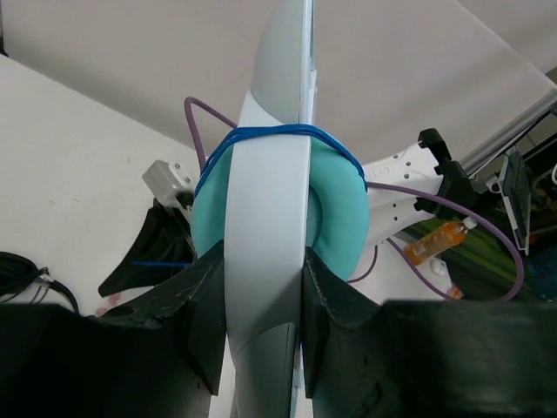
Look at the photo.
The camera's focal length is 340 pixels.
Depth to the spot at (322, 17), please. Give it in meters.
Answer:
Depth: 0.63 meters.
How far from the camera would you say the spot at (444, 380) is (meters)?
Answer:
I'd estimate 0.03 meters.
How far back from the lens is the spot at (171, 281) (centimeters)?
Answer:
It's about 10 centimeters away.
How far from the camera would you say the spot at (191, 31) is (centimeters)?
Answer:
Maybe 67 centimeters.
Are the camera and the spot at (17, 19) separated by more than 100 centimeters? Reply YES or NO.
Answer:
NO
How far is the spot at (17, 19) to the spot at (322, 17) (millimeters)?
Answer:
I'd say 620 millimeters.
